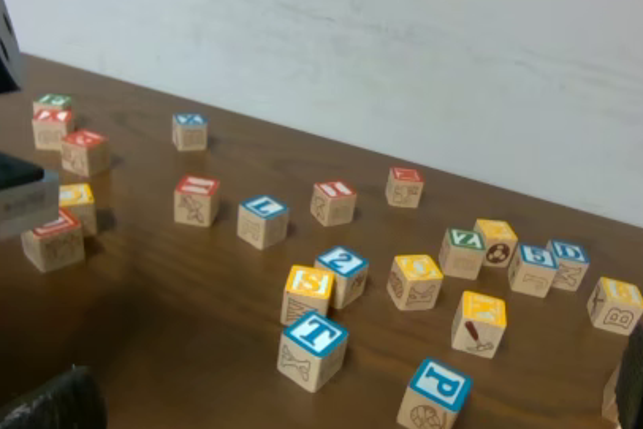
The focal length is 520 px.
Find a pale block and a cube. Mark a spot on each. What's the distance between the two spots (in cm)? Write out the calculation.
Pale block: at (618, 306), depth ≈ 40.3 cm
Cube: at (339, 260), depth ≈ 37.3 cm
Difference across the image ≈ 22.2 cm
Depth difference = 40.3 − 37.3 = 3.0 cm
Distance = √(difference across the image² + depth difference²) = √(22.2² + 3.0²) = 22.4 cm
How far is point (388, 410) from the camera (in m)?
0.306
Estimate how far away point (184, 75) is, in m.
0.666
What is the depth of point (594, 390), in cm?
35.3
